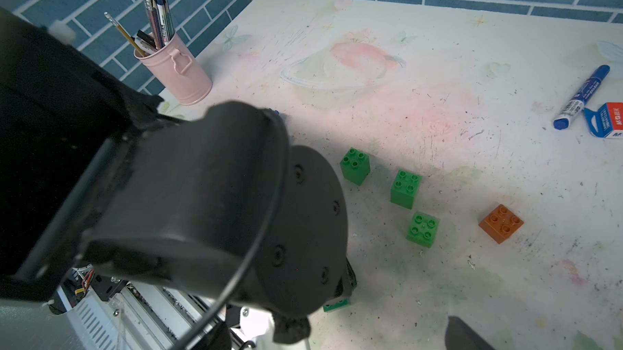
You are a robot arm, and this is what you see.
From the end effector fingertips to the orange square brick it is 28 centimeters.
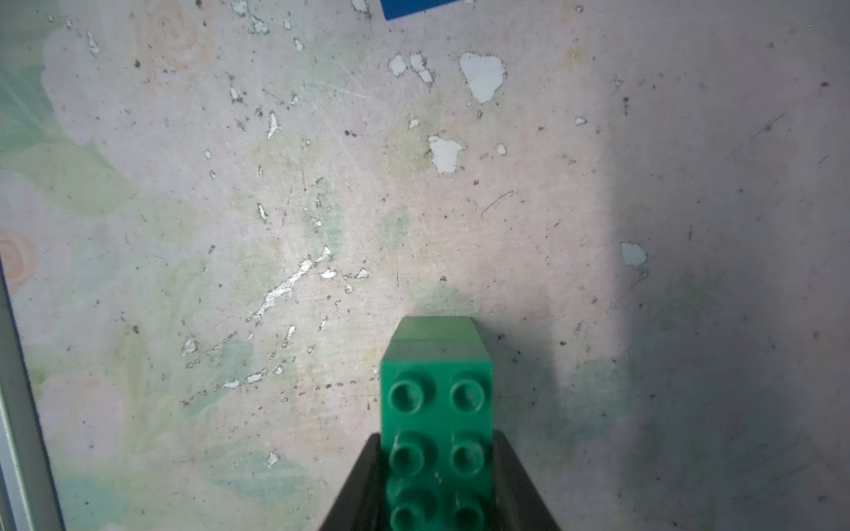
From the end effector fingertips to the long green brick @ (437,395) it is 3 centimeters.
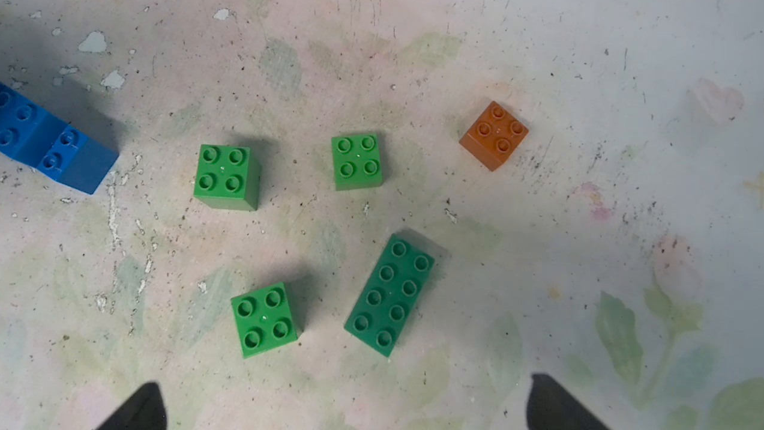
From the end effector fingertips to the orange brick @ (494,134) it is 22 centimeters.
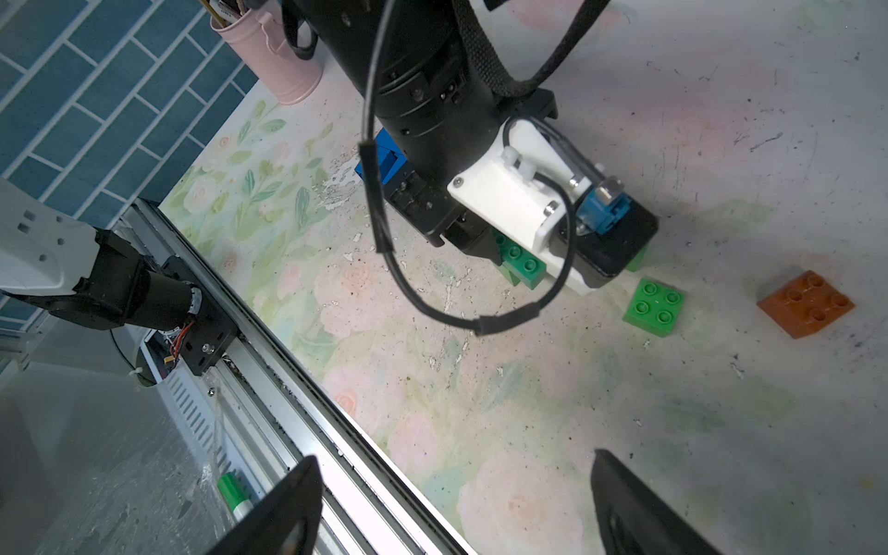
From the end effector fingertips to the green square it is 22 centimeters.
